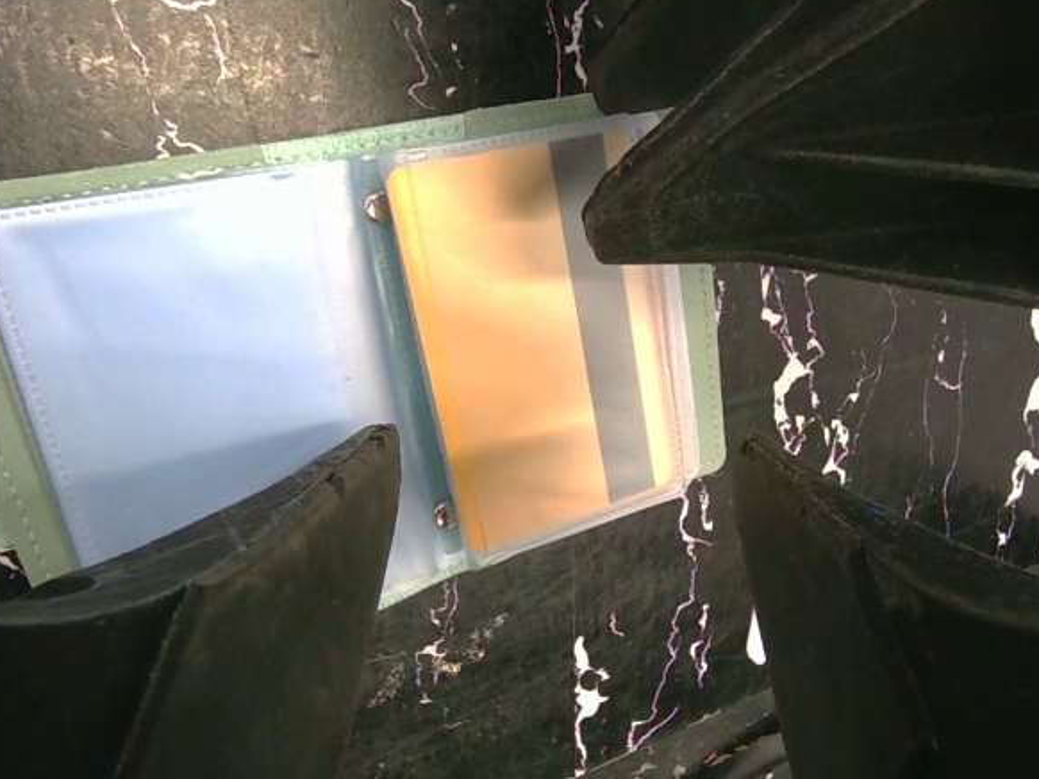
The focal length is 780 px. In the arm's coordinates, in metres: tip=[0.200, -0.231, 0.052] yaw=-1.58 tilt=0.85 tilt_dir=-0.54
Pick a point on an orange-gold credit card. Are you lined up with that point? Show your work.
Orange-gold credit card: at (540, 322)
Spot straight below the gripper: (505, 420)
Offset right in the image ≈ 0.008 m
Offset up in the image ≈ 0.021 m
Image right, in the arm's axes = (cos(yaw), sin(yaw)) = (cos(-1.58), sin(-1.58)) = (-0.009, -1.000)
Image up, in the arm's axes = (-sin(yaw), cos(yaw)) = (1.000, -0.009)
Move = offset right × image right + offset up × image up = 0.008 × (-0.009, -1.000) + 0.021 × (1.000, -0.009) = (0.021, -0.008) m
New position = tip + move = (0.200, -0.231) + (0.021, -0.008) = (0.221, -0.239) m
Distance to move = √(0.021² + (-0.008)²) = 0.022 m
Lined up (within 0.02 m)? 0.022 ≥ 0.02, so no
